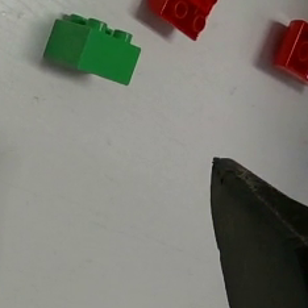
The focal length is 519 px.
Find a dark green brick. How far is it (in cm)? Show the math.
Location: (92, 48)
Edges: (50, 35), (137, 60)
Size in pixels = √((137 - 50)² + (60 - 35)²) = 91 px
Real size ≈ 4.3 cm
Depth = focal length × real size / size in pixels = 519 × 4.3 / 91 = 24.5 cm
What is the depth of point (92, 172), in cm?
29.0
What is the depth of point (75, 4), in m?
0.26
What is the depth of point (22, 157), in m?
0.26
